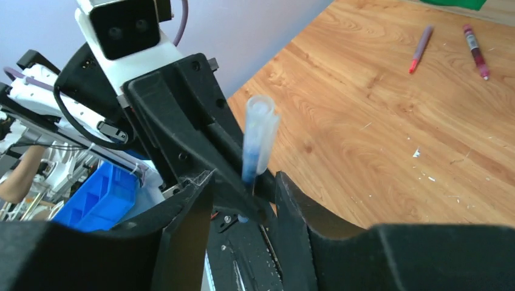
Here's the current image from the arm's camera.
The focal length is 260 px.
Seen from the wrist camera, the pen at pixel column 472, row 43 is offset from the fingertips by 33 cm to the right.
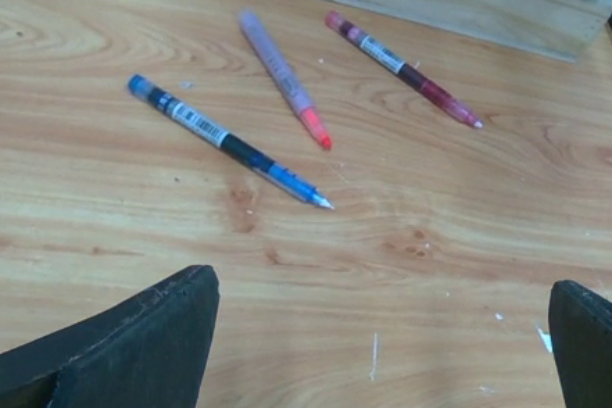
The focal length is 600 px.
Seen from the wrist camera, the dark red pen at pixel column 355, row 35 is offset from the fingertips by 2 cm to the left.
